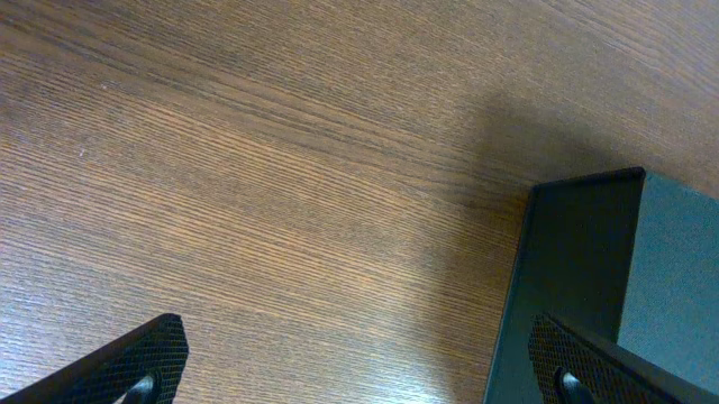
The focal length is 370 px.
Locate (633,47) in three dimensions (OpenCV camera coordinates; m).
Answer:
(0.232, -0.133, 0.307)

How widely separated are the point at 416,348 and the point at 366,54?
19.5 centimetres

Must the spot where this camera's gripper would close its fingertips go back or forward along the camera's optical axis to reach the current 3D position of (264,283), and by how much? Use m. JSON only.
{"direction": "forward", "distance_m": 0.118}

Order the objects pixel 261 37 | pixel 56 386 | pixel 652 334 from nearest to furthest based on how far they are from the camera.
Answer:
pixel 56 386
pixel 652 334
pixel 261 37

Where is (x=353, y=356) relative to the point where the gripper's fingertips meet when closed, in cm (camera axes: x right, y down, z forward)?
(-0.4, 6.1, 12.9)

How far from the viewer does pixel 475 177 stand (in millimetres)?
256

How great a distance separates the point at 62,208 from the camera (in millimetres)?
190

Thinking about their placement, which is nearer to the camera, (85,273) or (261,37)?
(85,273)

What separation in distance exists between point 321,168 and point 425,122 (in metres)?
0.079

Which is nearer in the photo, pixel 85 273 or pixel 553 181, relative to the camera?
pixel 85 273

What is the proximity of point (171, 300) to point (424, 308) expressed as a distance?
0.497 ft

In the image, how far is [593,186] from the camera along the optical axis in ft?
0.701

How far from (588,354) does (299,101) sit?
199mm

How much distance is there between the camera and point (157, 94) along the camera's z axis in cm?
20.6

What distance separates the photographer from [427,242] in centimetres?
24.2

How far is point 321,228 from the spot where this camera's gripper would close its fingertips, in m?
0.133

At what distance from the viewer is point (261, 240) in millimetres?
215

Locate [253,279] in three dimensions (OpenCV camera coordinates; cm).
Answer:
(-6.2, 4.5, 21.2)

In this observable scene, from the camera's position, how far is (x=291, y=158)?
223mm

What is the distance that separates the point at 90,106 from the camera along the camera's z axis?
0.197 m

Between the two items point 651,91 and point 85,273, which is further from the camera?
point 651,91

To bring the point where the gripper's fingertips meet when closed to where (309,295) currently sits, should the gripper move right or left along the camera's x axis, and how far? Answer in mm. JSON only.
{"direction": "left", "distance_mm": 30}

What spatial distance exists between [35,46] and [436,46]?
0.237m

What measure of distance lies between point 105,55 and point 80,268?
117mm

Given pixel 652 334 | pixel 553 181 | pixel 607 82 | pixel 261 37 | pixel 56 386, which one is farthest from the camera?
pixel 607 82

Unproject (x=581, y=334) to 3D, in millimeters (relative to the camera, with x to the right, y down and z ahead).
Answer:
(46, 28, 76)

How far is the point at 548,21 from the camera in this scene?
28.5 centimetres
